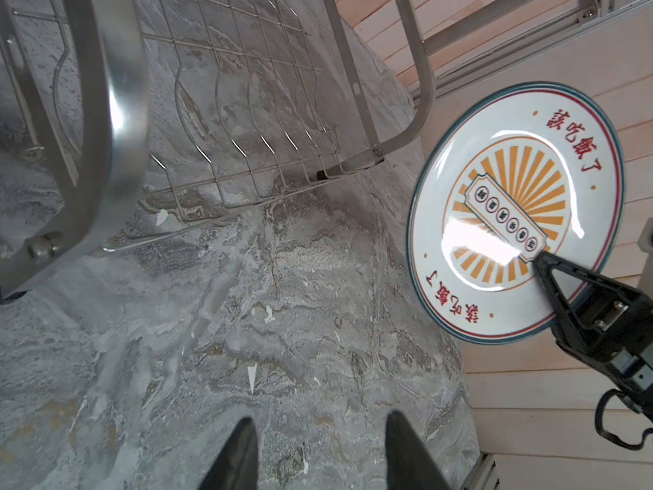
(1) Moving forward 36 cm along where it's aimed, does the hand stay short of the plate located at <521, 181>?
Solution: no
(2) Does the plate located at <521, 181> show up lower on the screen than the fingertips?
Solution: no
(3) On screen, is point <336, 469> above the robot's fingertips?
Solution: no
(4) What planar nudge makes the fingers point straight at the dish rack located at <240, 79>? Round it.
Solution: left: 8 cm; up: 5 cm
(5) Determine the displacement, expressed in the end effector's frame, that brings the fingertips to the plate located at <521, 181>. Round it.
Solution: right: 18 cm; down: 3 cm; forward: 24 cm
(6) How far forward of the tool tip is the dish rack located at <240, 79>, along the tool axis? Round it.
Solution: roughly 30 cm
